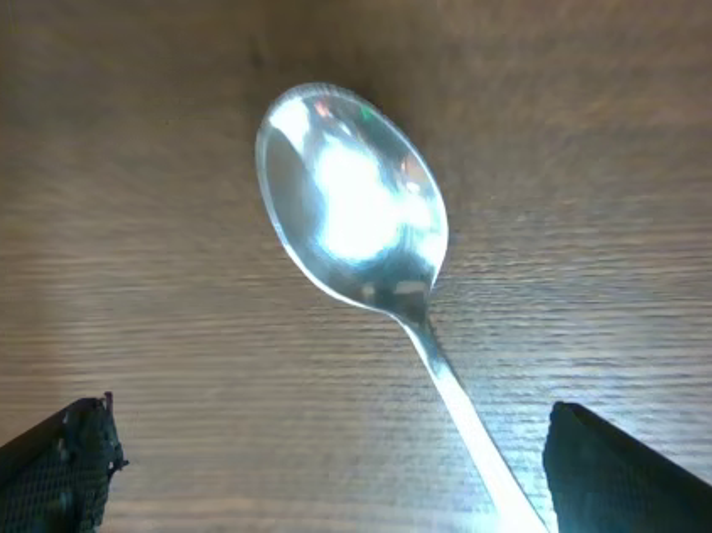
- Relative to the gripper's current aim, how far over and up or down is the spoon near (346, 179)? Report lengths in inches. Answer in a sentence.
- Move 0.2in to the right and 0.9in up.
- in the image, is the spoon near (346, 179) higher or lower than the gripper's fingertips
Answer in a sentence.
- The spoon near (346, 179) is higher in the image.
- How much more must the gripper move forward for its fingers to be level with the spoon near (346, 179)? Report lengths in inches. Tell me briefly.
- Approximately 2.4in.
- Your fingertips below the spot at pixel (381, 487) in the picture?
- No.
